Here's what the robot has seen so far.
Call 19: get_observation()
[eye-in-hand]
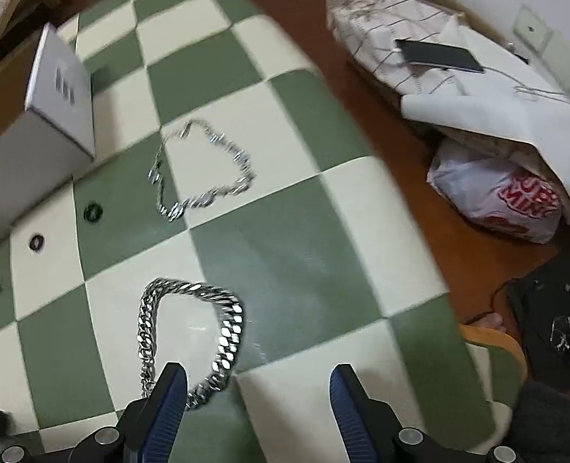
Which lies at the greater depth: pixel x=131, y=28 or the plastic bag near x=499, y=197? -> plastic bag near x=499, y=197
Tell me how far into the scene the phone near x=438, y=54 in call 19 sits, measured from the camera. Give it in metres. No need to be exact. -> 0.49
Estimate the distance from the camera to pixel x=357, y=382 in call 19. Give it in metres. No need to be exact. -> 0.10
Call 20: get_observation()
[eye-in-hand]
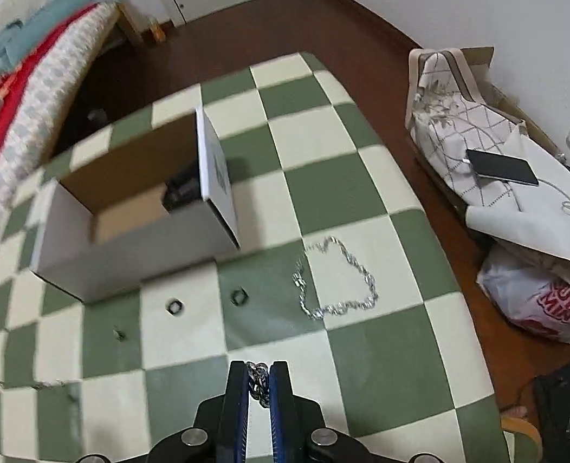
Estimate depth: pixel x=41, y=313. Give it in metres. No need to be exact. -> 0.30
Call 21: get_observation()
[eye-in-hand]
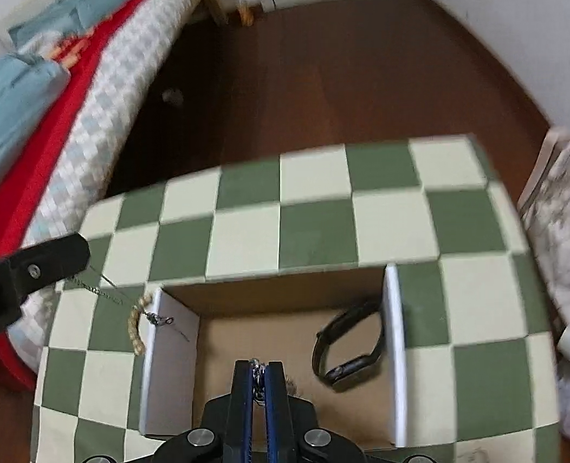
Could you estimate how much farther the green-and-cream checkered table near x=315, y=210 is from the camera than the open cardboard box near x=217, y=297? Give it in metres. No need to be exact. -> 0.08
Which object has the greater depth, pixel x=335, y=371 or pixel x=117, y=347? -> pixel x=117, y=347
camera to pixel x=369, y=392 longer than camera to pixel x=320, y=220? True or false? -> false
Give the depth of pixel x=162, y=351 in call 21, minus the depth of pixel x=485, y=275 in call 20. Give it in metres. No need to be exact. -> -0.37
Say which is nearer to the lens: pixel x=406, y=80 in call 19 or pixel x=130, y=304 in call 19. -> pixel x=130, y=304 in call 19
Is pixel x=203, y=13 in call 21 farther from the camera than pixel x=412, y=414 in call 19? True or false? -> true
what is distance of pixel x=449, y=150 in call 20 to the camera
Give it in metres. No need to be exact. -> 0.60
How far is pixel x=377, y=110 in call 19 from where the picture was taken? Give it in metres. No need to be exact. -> 0.70
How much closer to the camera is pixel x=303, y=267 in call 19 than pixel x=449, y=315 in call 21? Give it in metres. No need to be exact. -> 0.09
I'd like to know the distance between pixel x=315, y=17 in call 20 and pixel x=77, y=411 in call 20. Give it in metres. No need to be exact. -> 1.85
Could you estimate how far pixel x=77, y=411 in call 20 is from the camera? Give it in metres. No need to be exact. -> 0.23
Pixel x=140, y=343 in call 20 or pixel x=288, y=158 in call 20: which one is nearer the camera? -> pixel x=140, y=343 in call 20
